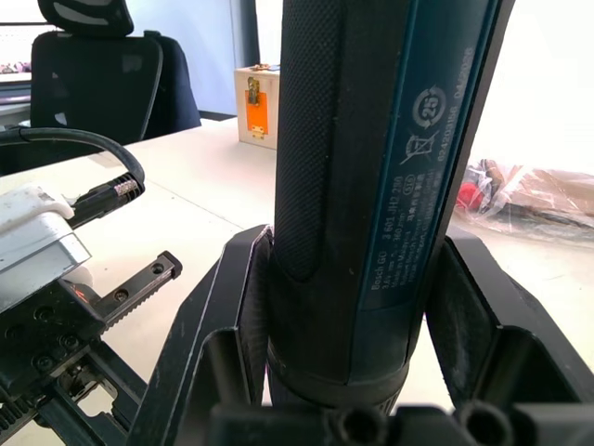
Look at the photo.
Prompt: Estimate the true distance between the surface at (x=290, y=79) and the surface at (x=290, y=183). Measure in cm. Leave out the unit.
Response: 1.9

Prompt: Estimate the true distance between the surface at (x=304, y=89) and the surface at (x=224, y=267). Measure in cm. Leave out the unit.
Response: 3.7

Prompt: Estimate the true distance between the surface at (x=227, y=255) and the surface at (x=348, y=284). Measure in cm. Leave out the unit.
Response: 2.6

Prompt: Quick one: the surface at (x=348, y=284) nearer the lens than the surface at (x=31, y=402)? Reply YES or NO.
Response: YES.

